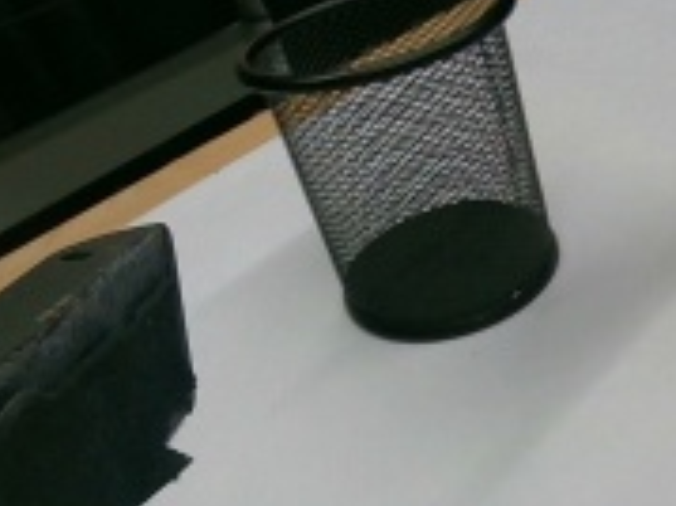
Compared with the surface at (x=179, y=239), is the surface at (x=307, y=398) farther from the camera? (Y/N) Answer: N
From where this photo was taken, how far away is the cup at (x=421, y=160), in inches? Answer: 9.7 in
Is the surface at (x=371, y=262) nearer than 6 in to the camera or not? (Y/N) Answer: N
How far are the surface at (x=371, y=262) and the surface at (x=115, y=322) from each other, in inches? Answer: 7.8 in
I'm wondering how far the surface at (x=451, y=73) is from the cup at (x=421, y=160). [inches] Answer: 1.1 in
